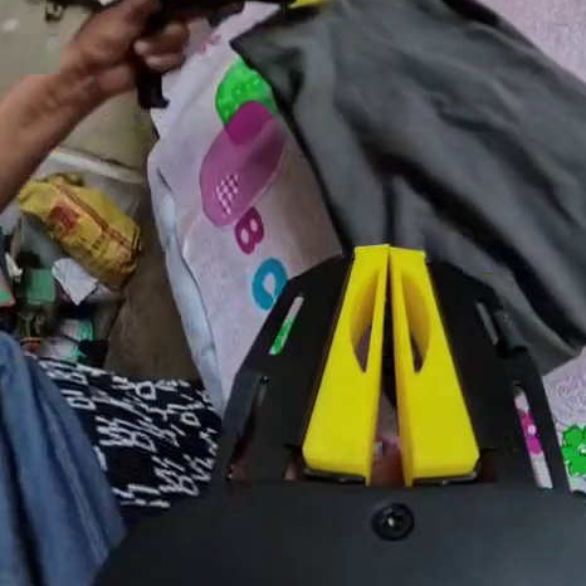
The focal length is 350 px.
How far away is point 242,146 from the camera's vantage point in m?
0.40

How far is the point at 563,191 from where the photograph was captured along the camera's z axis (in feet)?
0.51

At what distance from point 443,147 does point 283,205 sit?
0.19 meters

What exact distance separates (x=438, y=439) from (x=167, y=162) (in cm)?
55.2

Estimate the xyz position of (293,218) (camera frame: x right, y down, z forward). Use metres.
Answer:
(-0.001, -0.071, 0.335)

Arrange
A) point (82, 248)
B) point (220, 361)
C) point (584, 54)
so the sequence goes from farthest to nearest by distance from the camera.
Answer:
1. point (82, 248)
2. point (220, 361)
3. point (584, 54)

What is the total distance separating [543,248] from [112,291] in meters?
2.57

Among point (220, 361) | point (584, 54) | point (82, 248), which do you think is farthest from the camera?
point (82, 248)

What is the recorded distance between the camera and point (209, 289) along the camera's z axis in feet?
1.34

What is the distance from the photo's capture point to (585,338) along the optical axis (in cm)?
15.0

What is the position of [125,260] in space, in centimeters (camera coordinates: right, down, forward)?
(-107.7, -17.4, 217.6)

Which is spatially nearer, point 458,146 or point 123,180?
point 458,146

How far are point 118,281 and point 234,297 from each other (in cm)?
218.0

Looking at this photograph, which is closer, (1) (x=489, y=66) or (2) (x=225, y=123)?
(1) (x=489, y=66)

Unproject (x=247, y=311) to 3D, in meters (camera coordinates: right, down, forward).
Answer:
(-0.047, 0.019, 0.366)

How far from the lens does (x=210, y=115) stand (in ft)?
1.49

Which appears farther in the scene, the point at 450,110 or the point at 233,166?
the point at 233,166

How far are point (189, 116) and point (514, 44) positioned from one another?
461 mm

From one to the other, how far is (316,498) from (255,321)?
30.5 cm

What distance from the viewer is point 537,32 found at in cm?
18.7

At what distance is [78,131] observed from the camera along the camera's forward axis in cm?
187.4

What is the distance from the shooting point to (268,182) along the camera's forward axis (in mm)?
363

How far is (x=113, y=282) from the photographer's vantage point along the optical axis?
88.77 inches
